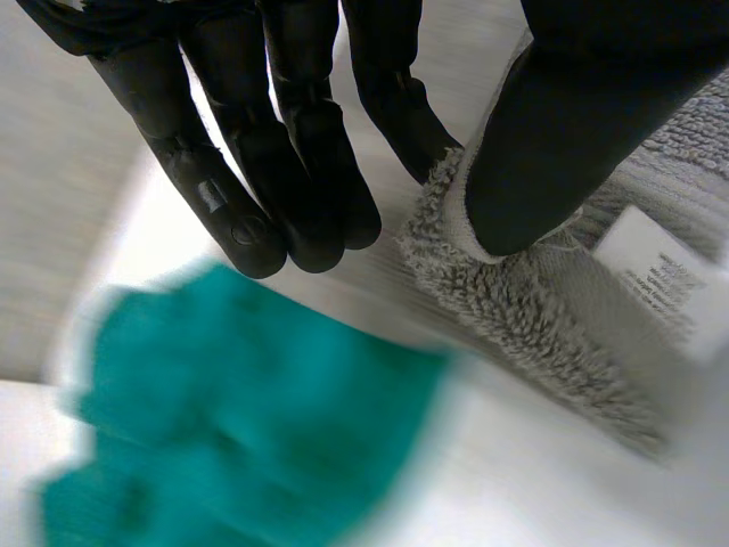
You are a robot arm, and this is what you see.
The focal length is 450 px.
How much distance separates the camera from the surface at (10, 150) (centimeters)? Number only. 52.0
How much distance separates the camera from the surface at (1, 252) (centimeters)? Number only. 54.5
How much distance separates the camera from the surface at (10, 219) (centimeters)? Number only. 54.1
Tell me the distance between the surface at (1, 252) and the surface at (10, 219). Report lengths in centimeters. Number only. 4.3
